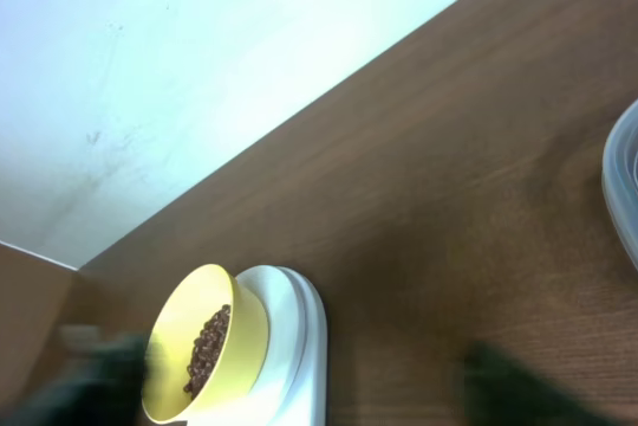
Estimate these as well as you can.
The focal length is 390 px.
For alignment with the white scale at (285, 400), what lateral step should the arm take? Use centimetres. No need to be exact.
2 cm left
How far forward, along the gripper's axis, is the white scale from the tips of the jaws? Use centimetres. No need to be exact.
12 cm
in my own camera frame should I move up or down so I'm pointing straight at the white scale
down
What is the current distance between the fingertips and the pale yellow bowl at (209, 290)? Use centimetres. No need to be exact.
26 cm
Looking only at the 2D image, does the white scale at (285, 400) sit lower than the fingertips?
yes
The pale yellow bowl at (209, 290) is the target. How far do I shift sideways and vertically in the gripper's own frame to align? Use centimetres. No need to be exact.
9 cm left, 13 cm down
